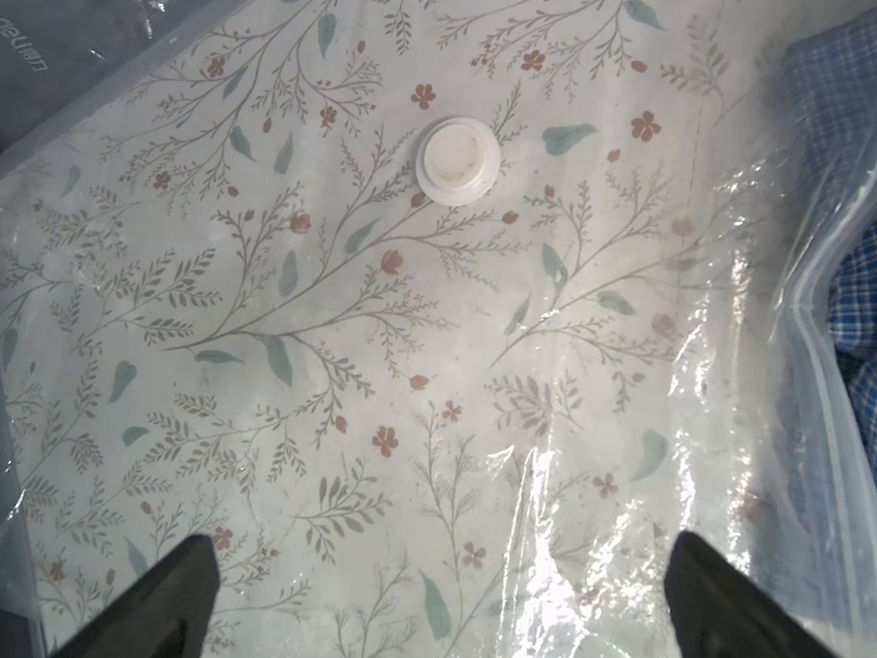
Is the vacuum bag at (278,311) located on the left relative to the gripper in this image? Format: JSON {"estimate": true}
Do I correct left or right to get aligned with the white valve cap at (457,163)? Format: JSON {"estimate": "right"}
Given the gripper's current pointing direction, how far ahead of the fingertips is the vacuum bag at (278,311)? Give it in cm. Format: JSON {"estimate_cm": 21.5}
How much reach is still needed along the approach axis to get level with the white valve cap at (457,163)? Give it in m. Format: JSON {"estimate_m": 0.241}
